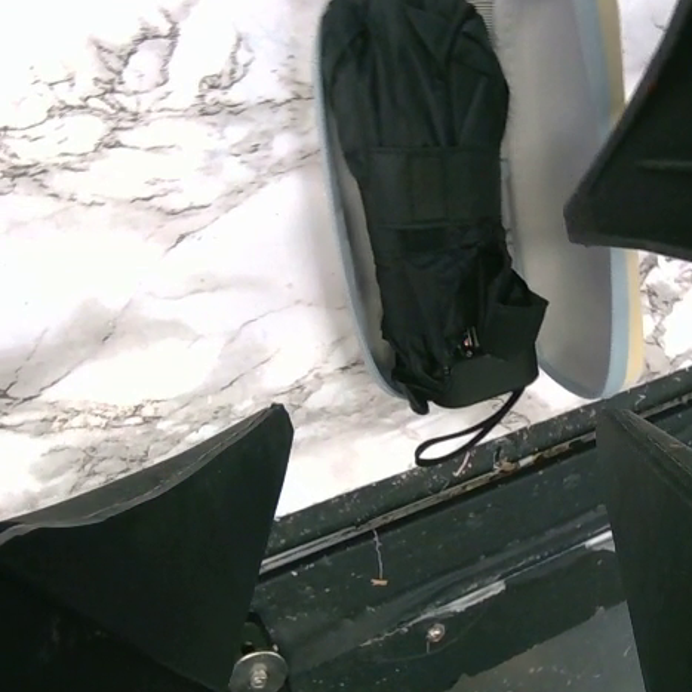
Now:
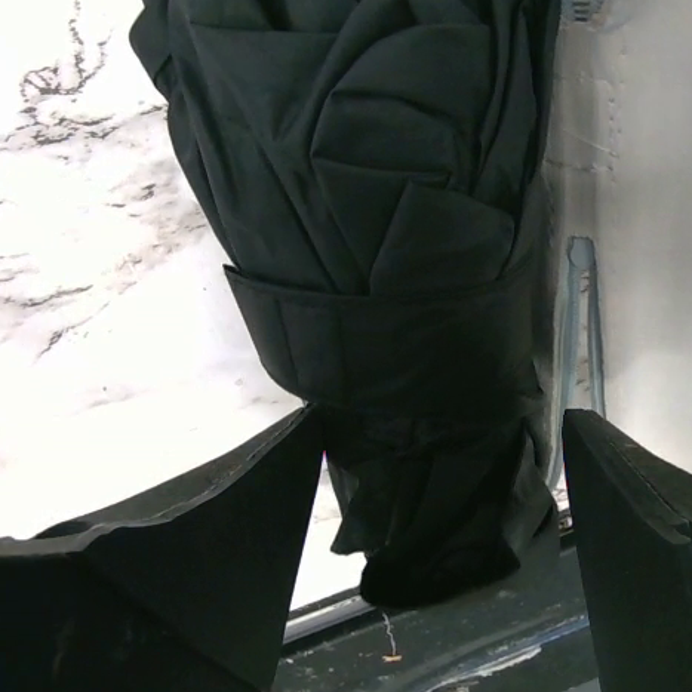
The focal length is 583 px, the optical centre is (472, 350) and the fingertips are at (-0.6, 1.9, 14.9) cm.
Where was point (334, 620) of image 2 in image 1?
[332, 539]
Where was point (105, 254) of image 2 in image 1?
[223, 184]
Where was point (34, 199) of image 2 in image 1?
[191, 146]
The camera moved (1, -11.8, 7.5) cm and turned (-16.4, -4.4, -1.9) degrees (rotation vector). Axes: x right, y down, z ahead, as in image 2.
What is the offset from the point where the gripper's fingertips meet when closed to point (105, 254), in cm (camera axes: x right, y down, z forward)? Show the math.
Same point in image 1: (223, 184)
Lens distortion: small
Without the rotation = (223, 184) rotated by (16.4, 4.4, 1.9) degrees = (254, -18)
Parallax in y = -18 - 254 = -272 px
Pixels from centre = -18 - 350 = -368 px
Depth = (focal length × move down - pixels from centre × move ahead) / parallax = (583 × (-11.8) - (-368) × 7.5) / (-272) = (-6879.4 - (-2760)) / (-272) = -4119.4 / (-272) = 15.1 cm
Right of the camera = (x - centre x) × depth / focal length = (105 - 472) × 15.1 / 583 = -9.5 cm
Down from the camera = (y - centre y) × depth / focal length = (254 - 350) × 15.1 / 583 = -2.5 cm
Offset = (right, down, depth) - fingertips = (-9.5, -2.5, 15.1) - (-0.6, 1.9, 14.9) = (-8.9, -4.4, 0.2) cm
Between the fingers? no
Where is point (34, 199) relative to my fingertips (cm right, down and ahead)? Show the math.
Same point in image 1: (191, 146)
Lens distortion: small
Without the rotation = (191, 146) rotated by (16.4, 4.4, 1.9) degrees = (215, -67)
Parallax in y = -67 - 199 = -266 px
Pixels from centre = -67 - 350 = -417 px
Depth = (focal length × move down - pixels from centre × move ahead) / parallax = (583 × (-11.8) - (-417) × 7.5) / (-266) = (-6879.4 - (-3127.5)) / (-266) = -3751.9 / (-266) = 14.1 cm
Right of the camera ≈ -10.8 cm
Down from the camera ≈ -3.7 cm
Offset = (right, down, depth) - fingertips = (-10.8, -3.7, 14.1) - (-0.6, 1.9, 14.9) = (-10.2, -5.6, -0.8) cm
Between the fingers? no
